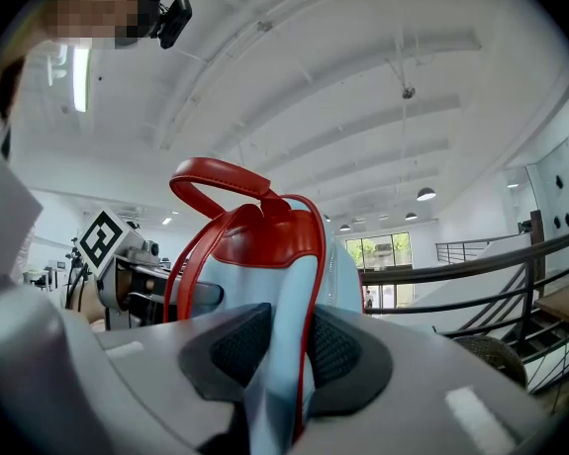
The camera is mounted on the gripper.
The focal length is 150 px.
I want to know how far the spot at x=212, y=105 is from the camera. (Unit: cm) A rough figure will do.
about 186 centimetres
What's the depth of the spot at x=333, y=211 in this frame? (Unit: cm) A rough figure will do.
about 659 centimetres
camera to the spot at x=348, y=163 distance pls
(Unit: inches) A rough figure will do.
about 150 inches
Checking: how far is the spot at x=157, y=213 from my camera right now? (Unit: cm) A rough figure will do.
about 492 centimetres
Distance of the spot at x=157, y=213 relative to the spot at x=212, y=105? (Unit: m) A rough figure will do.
about 5.13 metres
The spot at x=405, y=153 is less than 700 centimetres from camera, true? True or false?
true
